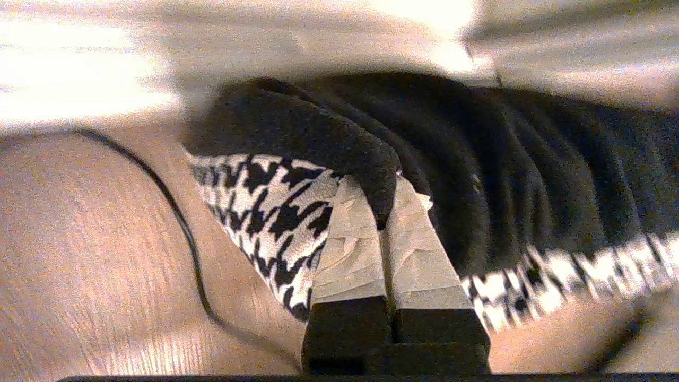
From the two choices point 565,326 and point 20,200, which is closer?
point 20,200

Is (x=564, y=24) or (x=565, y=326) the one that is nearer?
(x=564, y=24)

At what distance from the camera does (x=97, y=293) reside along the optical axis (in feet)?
1.391

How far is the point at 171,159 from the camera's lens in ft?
1.485

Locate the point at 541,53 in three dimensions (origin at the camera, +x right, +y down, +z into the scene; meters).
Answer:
(0.309, -0.219, 0.526)

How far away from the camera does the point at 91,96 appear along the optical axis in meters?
0.343

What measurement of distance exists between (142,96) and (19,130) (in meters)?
0.120

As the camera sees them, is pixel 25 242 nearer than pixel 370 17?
Yes

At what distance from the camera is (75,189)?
395 mm

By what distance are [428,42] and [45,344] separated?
0.702 m

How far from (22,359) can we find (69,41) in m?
0.358

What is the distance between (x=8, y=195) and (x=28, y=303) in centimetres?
12.5

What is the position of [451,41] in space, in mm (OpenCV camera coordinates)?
(205, -285, 634)

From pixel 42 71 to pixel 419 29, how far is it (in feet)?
1.699

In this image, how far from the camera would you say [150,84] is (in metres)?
0.371

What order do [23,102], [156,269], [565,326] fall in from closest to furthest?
[23,102] < [156,269] < [565,326]

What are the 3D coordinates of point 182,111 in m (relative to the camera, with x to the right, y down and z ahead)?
(-0.186, -0.098, 0.401)

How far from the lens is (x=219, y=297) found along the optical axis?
520 mm

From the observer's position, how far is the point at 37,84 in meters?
0.318

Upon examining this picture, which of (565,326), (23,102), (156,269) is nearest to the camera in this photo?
(23,102)

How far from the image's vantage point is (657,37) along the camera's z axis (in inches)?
16.45

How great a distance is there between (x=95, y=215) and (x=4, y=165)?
0.096 meters

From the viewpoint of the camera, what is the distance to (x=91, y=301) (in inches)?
16.56
